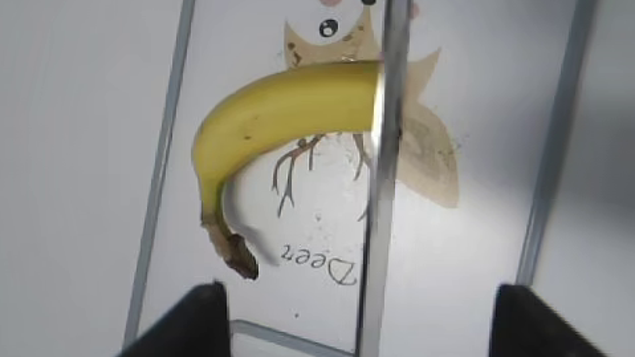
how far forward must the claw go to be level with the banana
around 217 millimetres
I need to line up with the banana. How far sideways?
left: 27 millimetres
